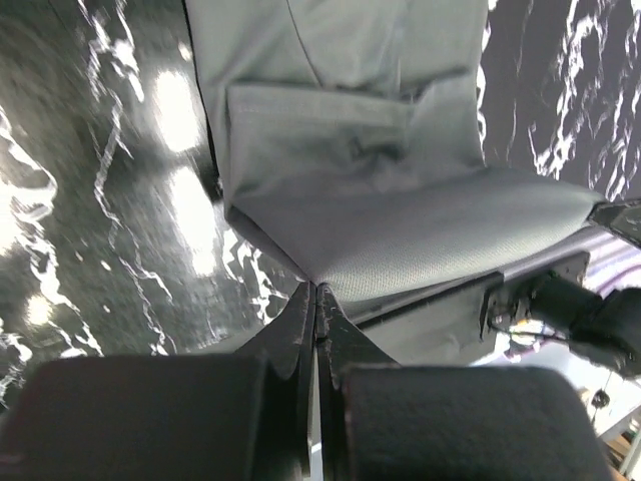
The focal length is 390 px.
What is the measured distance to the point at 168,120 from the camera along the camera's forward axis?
22.2 cm

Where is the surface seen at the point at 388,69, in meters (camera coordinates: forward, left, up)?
(0.267, -0.045, 0.120)

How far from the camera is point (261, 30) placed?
0.223 metres

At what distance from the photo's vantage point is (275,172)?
0.242m

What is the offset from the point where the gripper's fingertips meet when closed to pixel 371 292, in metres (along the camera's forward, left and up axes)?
(0.009, -0.022, 0.000)

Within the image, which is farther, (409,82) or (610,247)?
(610,247)

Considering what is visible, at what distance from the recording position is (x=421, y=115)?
287mm

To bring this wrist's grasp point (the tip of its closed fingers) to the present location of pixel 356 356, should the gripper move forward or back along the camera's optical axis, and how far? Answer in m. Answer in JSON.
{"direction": "back", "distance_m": 0.067}

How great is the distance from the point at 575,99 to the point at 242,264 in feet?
1.239

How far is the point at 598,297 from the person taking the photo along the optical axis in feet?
1.425

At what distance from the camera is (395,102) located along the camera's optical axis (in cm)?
27.2

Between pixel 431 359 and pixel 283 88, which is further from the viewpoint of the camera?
pixel 431 359

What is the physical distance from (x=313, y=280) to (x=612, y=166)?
516 mm

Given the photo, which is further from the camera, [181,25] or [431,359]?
[431,359]

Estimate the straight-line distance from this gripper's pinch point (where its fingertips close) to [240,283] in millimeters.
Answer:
147

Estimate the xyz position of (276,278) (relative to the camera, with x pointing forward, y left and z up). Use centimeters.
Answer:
(29.9, 3.4, -2.6)

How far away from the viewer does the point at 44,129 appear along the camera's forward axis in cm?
19.6

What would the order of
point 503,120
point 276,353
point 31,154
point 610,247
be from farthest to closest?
1. point 610,247
2. point 503,120
3. point 31,154
4. point 276,353

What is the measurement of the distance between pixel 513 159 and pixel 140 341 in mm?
367

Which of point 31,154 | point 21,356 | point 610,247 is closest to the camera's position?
point 31,154

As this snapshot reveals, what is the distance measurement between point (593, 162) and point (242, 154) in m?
0.438

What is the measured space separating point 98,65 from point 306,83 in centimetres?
11.6

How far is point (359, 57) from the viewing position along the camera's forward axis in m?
0.253

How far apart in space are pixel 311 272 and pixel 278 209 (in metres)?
0.075

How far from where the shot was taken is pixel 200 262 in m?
0.263

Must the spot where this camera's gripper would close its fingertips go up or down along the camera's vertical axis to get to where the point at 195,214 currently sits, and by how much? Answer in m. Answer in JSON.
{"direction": "up", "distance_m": 0.038}

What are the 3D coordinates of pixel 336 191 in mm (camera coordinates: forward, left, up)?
(237, -8, 32)
